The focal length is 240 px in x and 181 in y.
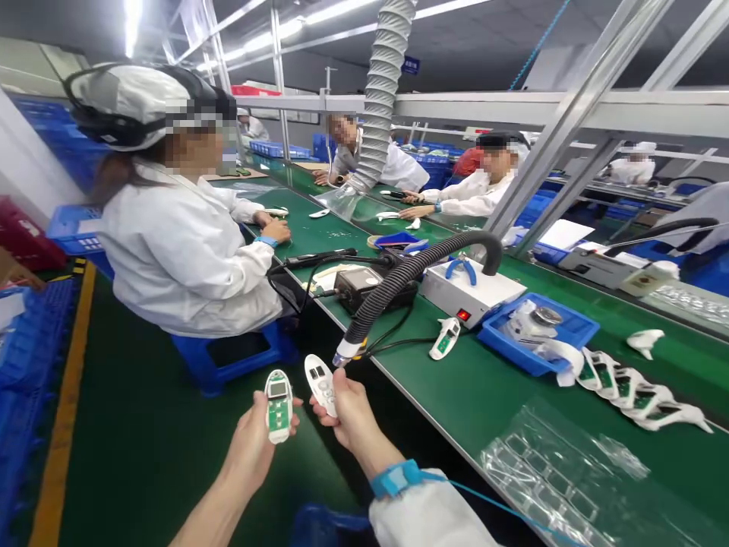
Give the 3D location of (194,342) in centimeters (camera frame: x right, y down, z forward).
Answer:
(-55.3, 29.6, 77.7)

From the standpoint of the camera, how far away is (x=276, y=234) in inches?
27.12

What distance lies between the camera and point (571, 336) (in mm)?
511

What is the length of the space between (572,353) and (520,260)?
22.47 inches

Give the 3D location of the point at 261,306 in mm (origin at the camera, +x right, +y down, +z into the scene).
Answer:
(-317, 134, 735)

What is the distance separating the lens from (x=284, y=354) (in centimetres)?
110.4

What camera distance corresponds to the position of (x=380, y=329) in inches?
18.85

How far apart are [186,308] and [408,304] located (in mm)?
546

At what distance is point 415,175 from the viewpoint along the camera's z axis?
1656mm

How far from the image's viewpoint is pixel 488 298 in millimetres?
447

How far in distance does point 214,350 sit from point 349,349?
0.778 meters

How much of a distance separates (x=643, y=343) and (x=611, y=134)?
608 mm

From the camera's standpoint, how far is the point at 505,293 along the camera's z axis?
0.461 metres

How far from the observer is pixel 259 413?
32.8 centimetres

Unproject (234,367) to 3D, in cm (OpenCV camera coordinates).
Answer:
(-51.6, 49.5, 94.8)

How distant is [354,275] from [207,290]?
32.9 cm

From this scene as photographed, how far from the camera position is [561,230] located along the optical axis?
945mm

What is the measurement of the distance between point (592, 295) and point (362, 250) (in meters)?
0.792
